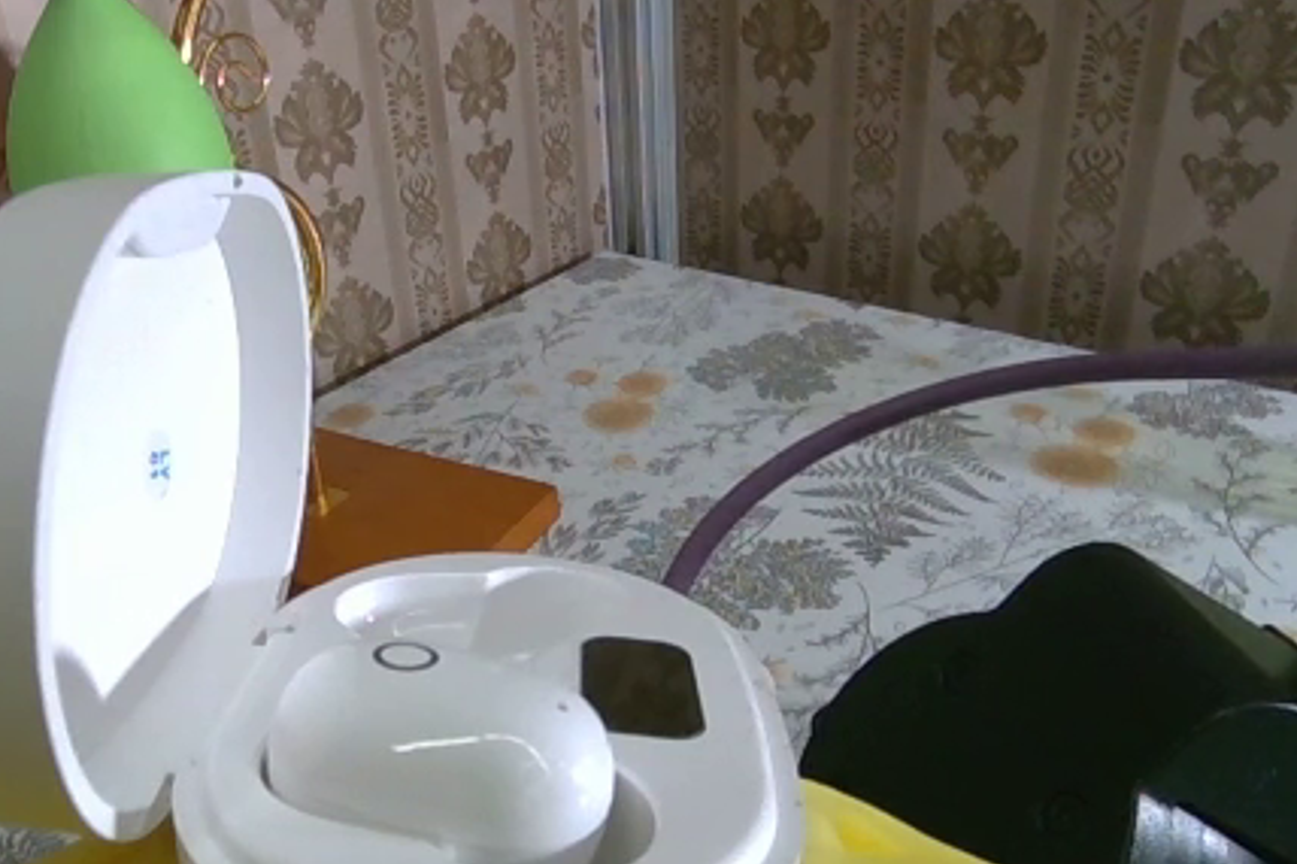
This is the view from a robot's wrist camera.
Turn this picture through a half turn: is the charging case at (107, 441) then on the left or right of it?
right

Left or right: which direction should I push the charging case at (107, 441) to close its gap with the photo's centre line?
right

